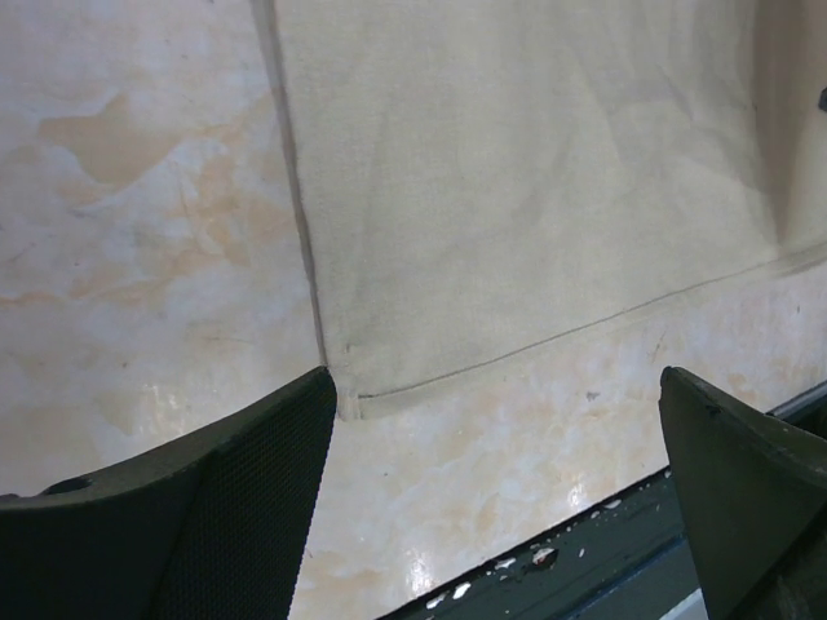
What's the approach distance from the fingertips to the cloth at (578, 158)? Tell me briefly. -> 199 mm ahead.
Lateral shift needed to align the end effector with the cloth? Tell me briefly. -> 47 mm right, more or less.
